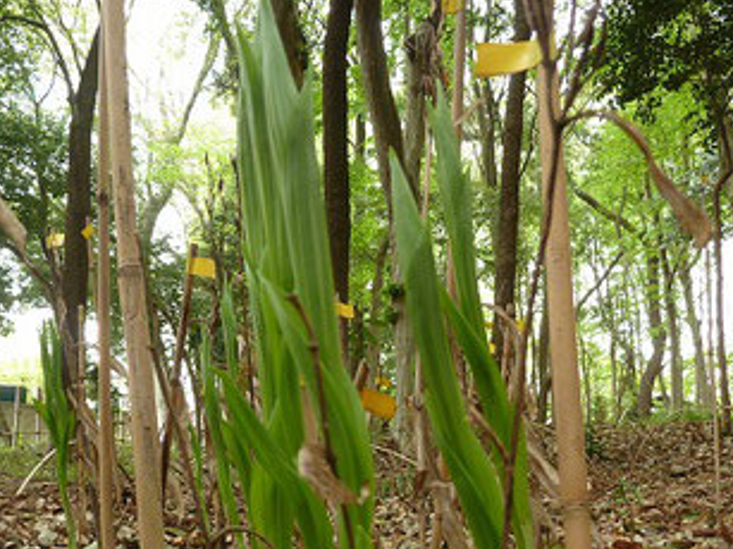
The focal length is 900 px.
Point [302, 239] and the green plant shoot near [58, 435]: distance?
=> 759 mm
Estimate the camera's range to the yellow ribbon on tree near [507, 58].
=> 491 mm
Check whether the distance from the camera to the dry bamboo stalk near [106, 416] is below 600 mm. (yes/no)
=> no
Which is further into the scene, the green plant shoot near [58, 435] or the green grass blade near [445, 392]?
=> the green plant shoot
Looking at this photo, what's the depth of point [302, 239]?
=> 478 mm
